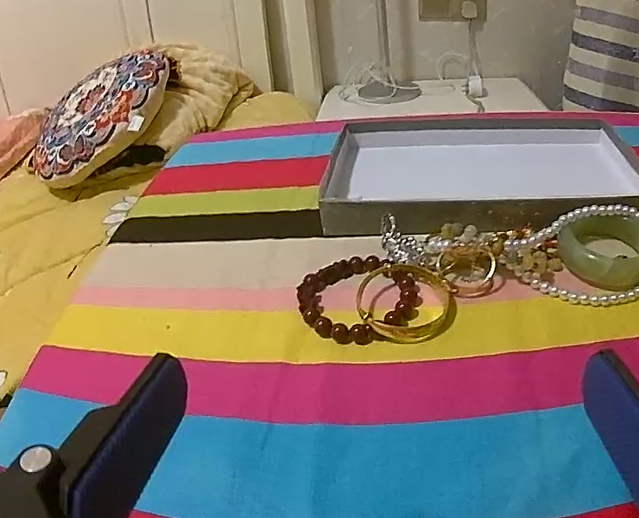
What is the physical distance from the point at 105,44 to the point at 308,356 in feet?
4.092

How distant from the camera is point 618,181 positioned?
0.390 metres

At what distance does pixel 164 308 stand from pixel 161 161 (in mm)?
665

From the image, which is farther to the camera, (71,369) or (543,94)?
(543,94)

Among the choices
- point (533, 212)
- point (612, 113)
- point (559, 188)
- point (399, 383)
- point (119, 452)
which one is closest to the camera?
point (119, 452)

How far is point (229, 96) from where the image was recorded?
1.093 metres

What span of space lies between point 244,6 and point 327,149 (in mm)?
771

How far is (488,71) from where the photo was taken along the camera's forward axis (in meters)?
1.135

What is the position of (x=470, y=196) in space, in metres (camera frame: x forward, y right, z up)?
(0.403, 0.132, 0.054)

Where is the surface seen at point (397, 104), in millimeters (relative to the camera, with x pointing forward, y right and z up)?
(1026, 172, 348)

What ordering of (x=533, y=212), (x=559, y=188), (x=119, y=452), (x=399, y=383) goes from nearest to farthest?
(x=119, y=452) < (x=399, y=383) < (x=533, y=212) < (x=559, y=188)

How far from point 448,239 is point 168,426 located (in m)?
0.289

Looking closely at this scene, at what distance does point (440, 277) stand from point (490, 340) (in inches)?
2.47

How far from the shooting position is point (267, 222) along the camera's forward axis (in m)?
0.419

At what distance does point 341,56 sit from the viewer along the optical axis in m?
1.170

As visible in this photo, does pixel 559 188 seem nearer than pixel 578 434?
No

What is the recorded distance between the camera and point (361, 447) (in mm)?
233

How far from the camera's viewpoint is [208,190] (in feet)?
1.600

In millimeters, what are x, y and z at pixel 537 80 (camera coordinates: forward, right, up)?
(1124, 578, 479)

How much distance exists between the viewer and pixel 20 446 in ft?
0.823

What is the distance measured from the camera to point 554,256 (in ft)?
1.036

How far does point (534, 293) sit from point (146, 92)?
2.728ft

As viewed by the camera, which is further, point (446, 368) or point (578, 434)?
point (446, 368)
